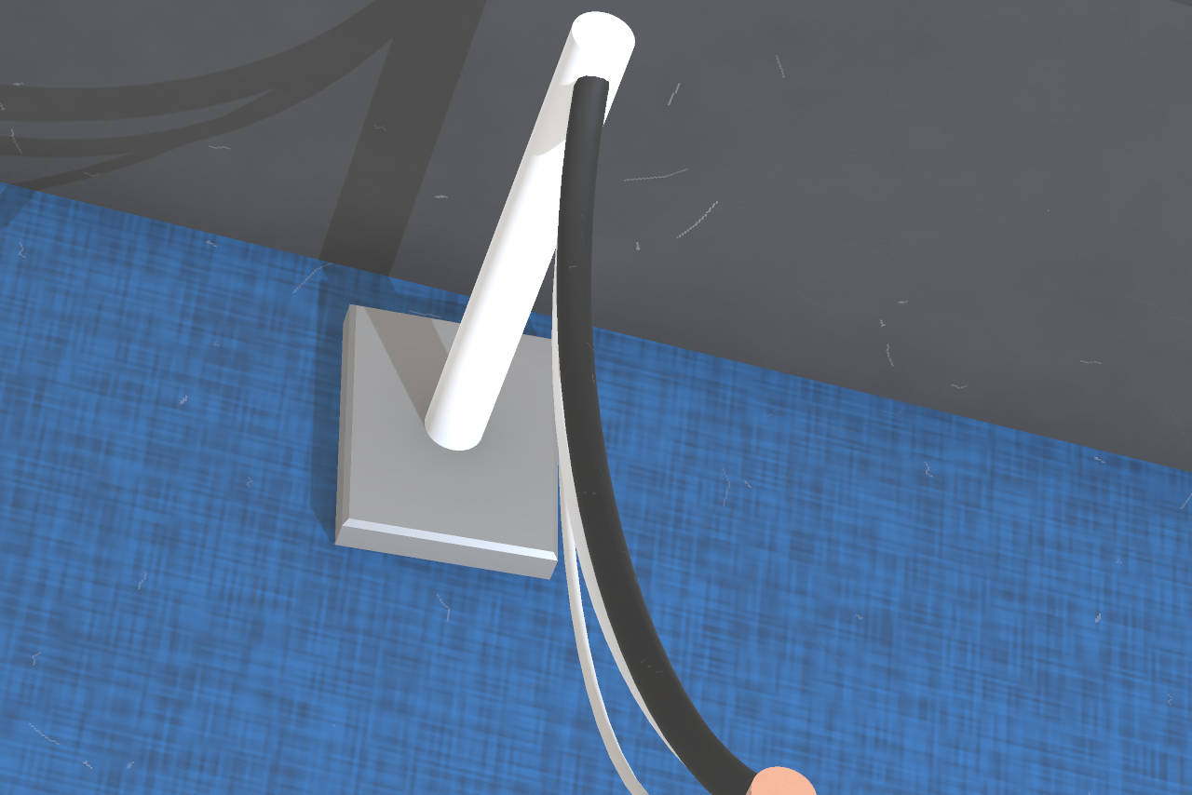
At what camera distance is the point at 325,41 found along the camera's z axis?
1.72 meters

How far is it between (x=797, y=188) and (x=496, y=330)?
13.4 cm

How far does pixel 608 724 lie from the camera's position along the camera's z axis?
55.87 inches

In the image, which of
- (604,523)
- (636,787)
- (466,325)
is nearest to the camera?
(636,787)

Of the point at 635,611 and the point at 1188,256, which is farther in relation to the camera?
the point at 1188,256

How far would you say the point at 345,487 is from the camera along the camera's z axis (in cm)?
171.7

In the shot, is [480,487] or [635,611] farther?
[480,487]

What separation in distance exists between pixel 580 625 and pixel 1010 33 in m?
0.32

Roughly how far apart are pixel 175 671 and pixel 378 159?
21.3 cm

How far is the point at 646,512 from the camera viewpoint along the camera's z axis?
1.76 m

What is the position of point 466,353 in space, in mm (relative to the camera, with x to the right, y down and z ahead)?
(-45, -15, 1705)

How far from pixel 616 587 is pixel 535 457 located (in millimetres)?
329

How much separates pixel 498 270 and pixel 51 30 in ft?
0.62

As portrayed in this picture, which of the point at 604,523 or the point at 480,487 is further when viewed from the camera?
the point at 480,487

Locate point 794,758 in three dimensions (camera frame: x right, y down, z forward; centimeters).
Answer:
(6.9, 12.6, 171.1)

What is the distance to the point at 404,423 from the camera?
1742mm

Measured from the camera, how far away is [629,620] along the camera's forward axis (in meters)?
1.40

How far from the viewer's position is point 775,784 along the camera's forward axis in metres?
1.21

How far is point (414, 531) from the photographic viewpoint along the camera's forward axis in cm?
171.2

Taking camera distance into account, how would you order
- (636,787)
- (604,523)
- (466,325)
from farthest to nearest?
(466,325) → (604,523) → (636,787)

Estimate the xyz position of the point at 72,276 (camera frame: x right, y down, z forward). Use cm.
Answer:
(-18.8, -4.3, 176.4)

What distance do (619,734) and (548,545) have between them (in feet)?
0.24

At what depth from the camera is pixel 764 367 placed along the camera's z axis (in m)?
1.82
